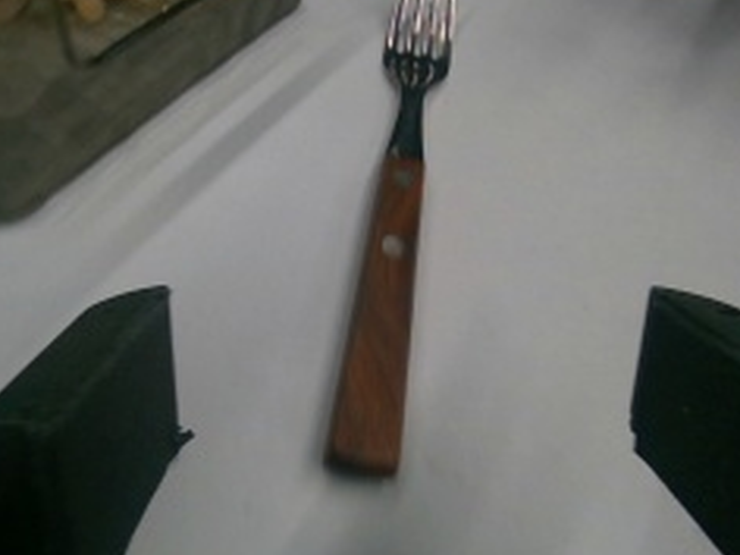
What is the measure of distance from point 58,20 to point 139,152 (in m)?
0.050

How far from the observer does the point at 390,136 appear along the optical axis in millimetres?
222

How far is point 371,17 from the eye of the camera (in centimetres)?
26.4

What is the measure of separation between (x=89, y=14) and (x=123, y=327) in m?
0.193

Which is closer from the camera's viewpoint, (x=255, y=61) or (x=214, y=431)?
(x=214, y=431)

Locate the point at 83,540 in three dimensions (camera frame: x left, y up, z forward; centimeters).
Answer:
(2.9, -2.7, 6.8)

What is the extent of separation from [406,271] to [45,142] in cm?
10.0

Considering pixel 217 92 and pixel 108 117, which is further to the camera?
pixel 217 92

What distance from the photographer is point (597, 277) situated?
7.76 inches

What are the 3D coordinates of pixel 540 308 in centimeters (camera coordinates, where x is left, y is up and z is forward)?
(-4.6, -0.9, 18.8)

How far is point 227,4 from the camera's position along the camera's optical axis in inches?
8.57

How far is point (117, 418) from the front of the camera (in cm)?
7.7

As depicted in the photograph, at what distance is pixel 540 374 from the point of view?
17.4 centimetres

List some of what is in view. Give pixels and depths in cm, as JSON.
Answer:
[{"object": "fork", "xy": [390, 277], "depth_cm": 17.3}]

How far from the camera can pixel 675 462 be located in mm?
89

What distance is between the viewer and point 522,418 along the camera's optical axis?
0.166 metres

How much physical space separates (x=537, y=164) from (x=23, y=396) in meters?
0.186

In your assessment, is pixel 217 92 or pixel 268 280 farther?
pixel 217 92
